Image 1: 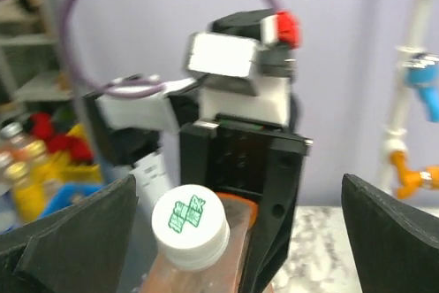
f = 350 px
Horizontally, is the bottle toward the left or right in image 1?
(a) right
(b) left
(b)
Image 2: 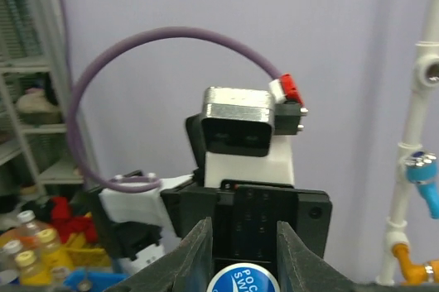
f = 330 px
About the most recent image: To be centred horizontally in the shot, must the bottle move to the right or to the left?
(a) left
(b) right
(b)
